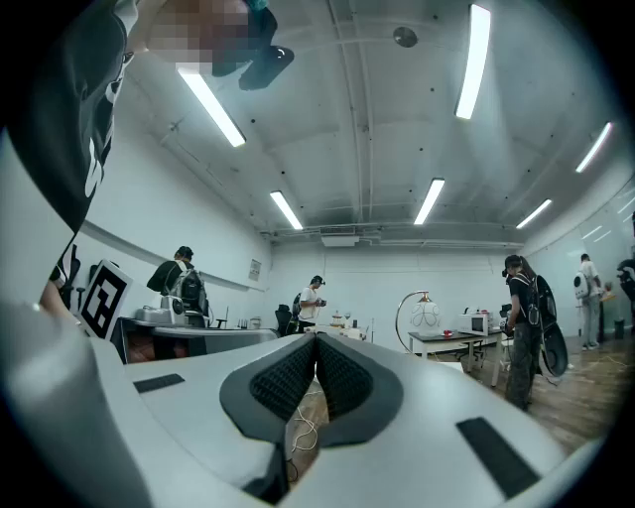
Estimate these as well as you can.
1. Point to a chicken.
not found
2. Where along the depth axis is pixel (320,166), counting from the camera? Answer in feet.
roughly 8 feet
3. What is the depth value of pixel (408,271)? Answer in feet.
roughly 12 feet
